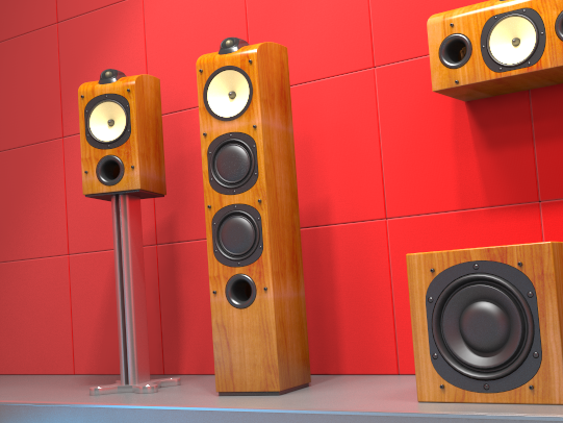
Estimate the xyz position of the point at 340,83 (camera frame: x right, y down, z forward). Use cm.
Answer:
(20, -43, 312)

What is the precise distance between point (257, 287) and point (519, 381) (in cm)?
81

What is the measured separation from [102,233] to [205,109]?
1.20 meters

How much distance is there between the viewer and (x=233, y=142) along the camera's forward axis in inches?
106

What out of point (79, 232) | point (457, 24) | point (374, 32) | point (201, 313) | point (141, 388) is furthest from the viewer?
point (79, 232)

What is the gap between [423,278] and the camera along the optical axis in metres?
2.26

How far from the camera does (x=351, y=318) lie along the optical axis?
3.07 m

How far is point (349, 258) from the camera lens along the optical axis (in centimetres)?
308

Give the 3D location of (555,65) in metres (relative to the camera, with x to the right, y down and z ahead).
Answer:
(0.72, -0.39, 2.48)

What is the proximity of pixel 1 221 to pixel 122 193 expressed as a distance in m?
1.37

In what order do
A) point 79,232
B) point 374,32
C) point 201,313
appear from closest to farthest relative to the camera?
point 374,32 < point 201,313 < point 79,232

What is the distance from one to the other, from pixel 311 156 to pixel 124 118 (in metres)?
0.66

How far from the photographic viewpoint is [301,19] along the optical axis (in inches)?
127

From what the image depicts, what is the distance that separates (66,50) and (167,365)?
141 cm

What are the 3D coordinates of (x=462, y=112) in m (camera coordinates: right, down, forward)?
(0.56, -0.31, 2.87)

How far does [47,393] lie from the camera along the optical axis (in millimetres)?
3067

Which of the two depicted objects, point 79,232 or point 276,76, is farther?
point 79,232

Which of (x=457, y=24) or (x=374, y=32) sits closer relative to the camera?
(x=457, y=24)

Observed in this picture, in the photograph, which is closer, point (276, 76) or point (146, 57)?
point (276, 76)

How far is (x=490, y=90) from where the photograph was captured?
2718mm

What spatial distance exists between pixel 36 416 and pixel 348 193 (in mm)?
1223

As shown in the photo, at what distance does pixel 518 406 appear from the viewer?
6.81 feet

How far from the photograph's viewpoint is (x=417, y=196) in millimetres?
2947
